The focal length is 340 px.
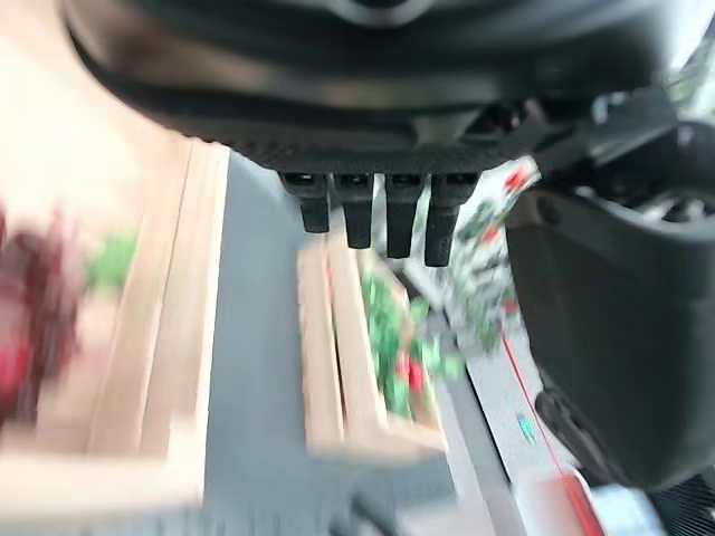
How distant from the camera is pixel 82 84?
0.335m

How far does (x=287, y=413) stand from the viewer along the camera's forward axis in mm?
459

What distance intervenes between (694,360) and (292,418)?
0.474 meters

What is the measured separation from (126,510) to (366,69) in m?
0.262

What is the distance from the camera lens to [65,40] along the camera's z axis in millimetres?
317

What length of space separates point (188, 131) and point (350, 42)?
0.107 ft

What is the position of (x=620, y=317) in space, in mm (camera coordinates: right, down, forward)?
(44, 7, 61)

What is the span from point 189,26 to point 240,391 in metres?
0.417

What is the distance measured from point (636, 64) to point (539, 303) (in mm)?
46

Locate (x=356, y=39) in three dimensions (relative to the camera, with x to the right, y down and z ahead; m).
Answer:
(-0.002, -0.030, 0.043)

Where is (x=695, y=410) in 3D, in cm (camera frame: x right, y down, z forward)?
(5.5, 2.2, 5.8)

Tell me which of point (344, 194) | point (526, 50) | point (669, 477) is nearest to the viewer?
point (526, 50)

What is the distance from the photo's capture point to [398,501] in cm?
63.4

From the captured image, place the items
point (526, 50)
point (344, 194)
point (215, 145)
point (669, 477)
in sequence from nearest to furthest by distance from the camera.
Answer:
point (526, 50), point (669, 477), point (344, 194), point (215, 145)

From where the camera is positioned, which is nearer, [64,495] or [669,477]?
[669,477]

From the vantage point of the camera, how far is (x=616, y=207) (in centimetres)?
5.7

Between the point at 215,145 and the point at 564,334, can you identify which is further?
the point at 215,145

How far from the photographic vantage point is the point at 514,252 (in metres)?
0.076

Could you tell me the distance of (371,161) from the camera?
70 mm

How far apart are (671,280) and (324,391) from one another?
513 millimetres

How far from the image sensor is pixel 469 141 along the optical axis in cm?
6.1

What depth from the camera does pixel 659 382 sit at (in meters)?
0.060
